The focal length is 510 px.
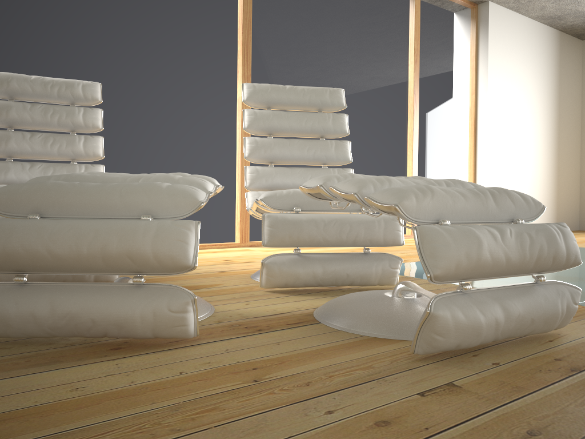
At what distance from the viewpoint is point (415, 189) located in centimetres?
124

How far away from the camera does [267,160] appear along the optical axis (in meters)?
2.56

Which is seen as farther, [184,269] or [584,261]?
[584,261]

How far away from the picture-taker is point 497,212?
1.35 metres

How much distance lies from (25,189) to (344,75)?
3365mm

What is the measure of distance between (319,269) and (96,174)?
870 millimetres

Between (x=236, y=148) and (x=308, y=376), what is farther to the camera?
(x=236, y=148)

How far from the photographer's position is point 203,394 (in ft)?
3.01

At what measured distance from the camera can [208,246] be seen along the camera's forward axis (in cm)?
353

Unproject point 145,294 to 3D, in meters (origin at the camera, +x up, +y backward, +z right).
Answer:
(-0.21, -1.20, -0.35)

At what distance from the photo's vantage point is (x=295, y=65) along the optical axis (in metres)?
3.98

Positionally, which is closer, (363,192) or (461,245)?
(461,245)

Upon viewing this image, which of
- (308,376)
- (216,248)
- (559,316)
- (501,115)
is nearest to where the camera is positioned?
(308,376)

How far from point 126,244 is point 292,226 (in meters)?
0.80

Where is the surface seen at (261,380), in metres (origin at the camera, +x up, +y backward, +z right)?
(-0.34, -0.99, -0.06)

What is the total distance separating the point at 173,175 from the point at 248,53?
7.94 ft

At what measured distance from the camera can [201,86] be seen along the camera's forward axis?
3504 millimetres

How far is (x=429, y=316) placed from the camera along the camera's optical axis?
1.09 m

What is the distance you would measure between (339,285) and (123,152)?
6.11 ft

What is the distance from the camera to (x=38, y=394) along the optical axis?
2.97 feet

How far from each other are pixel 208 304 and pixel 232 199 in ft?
6.79

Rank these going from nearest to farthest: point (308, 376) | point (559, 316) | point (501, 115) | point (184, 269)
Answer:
point (308, 376) → point (184, 269) → point (559, 316) → point (501, 115)

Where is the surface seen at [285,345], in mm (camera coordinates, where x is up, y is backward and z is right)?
(-343, -1229, -16)
